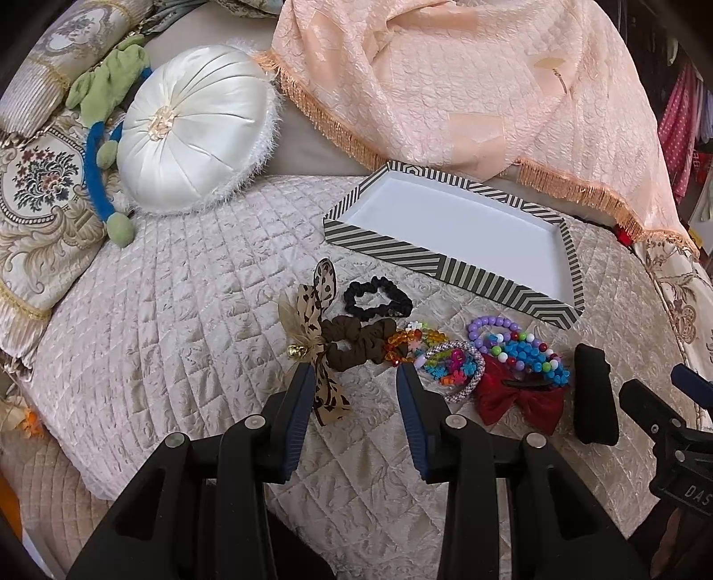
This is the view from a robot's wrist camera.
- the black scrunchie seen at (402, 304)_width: 2.5 in.
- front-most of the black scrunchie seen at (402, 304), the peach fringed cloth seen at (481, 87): The black scrunchie.
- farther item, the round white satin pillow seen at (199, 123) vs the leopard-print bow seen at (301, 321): The round white satin pillow.
